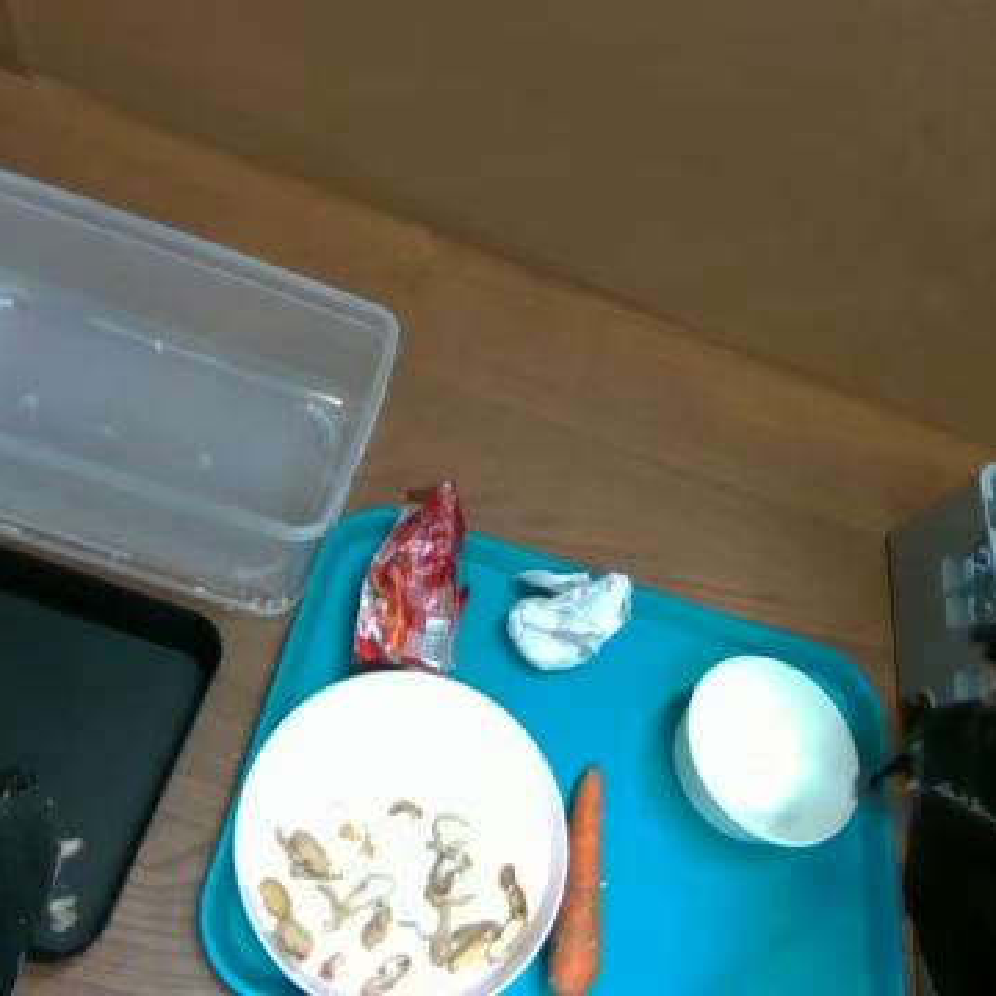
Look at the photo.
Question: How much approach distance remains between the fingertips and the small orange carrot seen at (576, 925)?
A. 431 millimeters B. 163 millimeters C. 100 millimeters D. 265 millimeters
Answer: D

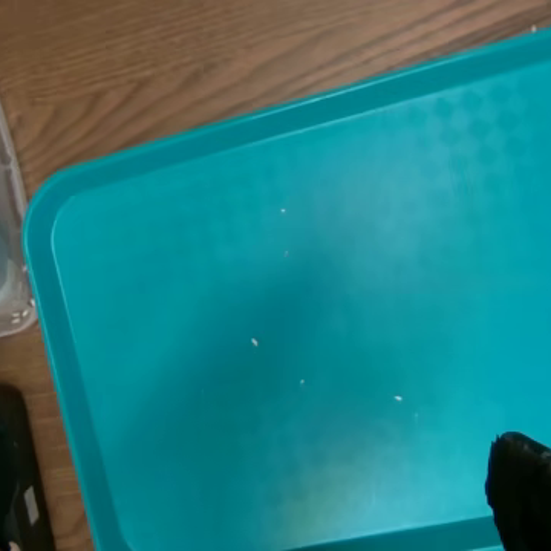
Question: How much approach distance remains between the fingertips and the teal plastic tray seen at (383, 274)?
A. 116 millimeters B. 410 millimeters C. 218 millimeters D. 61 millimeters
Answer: C

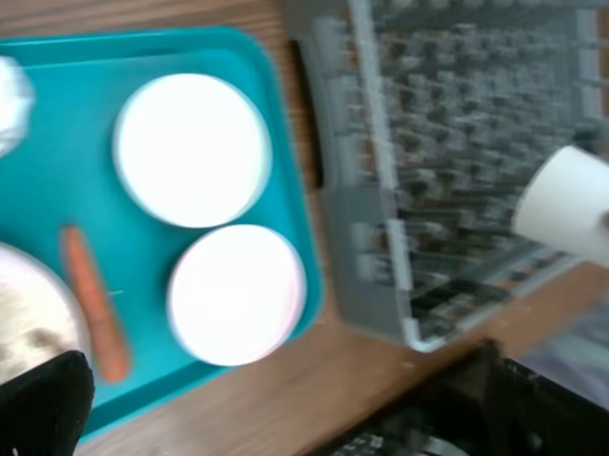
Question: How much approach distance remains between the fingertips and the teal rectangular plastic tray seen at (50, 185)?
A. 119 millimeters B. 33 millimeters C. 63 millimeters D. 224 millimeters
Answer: D

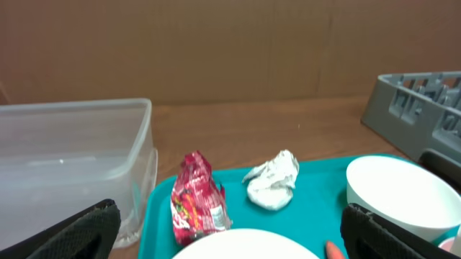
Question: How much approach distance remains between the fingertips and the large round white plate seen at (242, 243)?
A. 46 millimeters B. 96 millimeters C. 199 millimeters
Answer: B

